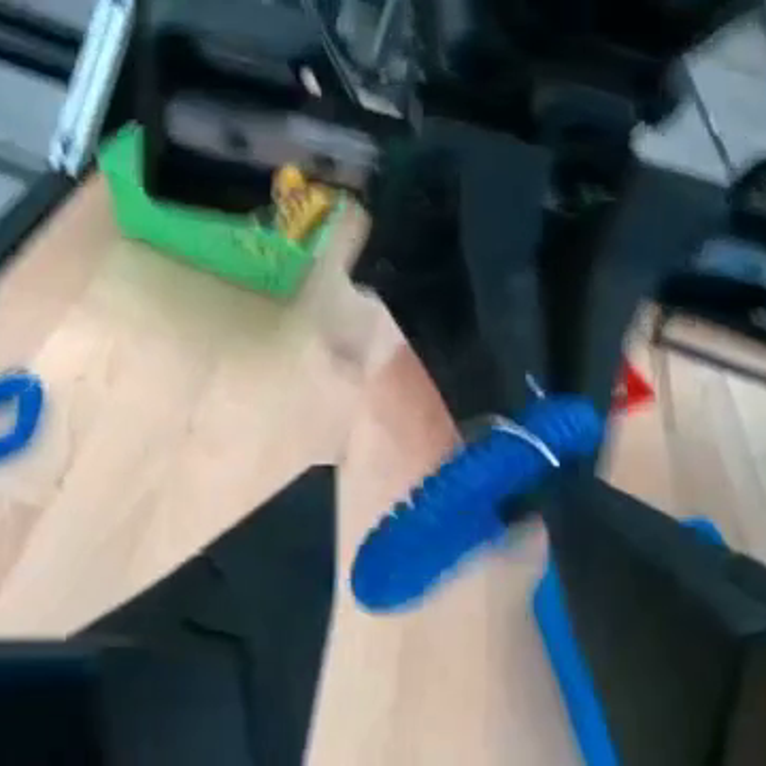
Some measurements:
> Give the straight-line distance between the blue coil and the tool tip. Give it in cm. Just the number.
0.5
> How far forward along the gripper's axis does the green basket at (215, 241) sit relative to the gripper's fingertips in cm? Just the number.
37.2
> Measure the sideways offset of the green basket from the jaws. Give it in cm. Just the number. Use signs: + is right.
-12.7
